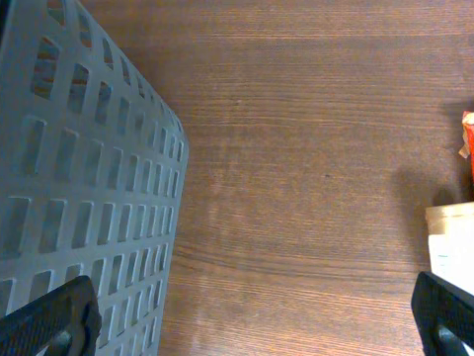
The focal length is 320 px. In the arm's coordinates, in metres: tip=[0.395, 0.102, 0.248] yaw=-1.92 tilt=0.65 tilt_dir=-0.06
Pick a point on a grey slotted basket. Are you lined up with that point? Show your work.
Grey slotted basket: at (72, 196)
Going straight down, the gripper lands at: (307, 248)
Offset right in the image ≈ -0.115 m
Offset up in the image ≈ 0.036 m
Image right, in the arm's axes = (cos(yaw), sin(yaw)) = (cos(-1.92), sin(-1.92)) = (-0.342, -0.940)
Image up, in the arm's axes = (-sin(yaw), cos(yaw)) = (0.940, -0.342)
Move = offset right * image right + offset up * image up = -0.115 * (-0.342, -0.940) + 0.036 * (0.940, -0.342) = (0.073, 0.096) m
Target = tip + move = (0.395, 0.102) + (0.073, 0.096) = (0.468, 0.198) m
Length of the move = sqrt(0.073^2 + 0.096^2) = 0.121 m
Lined up (within 0.02 m)? 0.121 >= 0.02, so no
